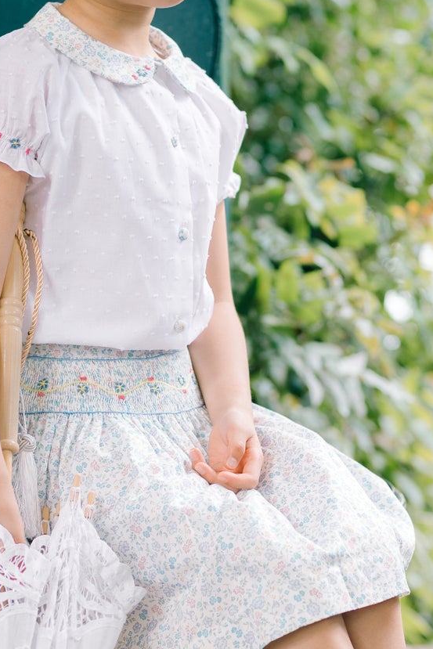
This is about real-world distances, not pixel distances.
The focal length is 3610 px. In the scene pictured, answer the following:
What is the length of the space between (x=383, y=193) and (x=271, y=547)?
4.19m

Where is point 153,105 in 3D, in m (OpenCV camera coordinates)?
(-0.08, -0.30, 4.88)

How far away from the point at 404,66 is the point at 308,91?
58cm

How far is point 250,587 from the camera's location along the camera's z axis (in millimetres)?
4440

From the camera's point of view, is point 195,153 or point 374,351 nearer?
point 195,153

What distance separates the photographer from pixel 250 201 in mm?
7651

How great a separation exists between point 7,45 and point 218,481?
2.09ft

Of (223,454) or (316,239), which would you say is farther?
(316,239)

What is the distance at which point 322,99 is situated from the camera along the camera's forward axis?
845cm

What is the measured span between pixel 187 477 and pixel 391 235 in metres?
3.96

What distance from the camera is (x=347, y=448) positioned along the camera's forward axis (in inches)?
319

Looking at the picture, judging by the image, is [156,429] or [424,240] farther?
[424,240]

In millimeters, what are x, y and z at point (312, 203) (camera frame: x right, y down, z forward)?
(201, -254, 7586)

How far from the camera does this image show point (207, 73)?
628 centimetres

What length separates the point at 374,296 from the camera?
8.30 meters

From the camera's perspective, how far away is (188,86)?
5062 mm

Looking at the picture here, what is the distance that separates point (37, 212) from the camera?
472 cm

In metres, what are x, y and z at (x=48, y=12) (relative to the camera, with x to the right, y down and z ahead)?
(-0.22, -0.42, 4.84)

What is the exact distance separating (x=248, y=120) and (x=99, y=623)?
4.09 metres

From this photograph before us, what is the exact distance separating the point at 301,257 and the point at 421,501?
1293 mm

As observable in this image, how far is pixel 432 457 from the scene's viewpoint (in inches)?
338
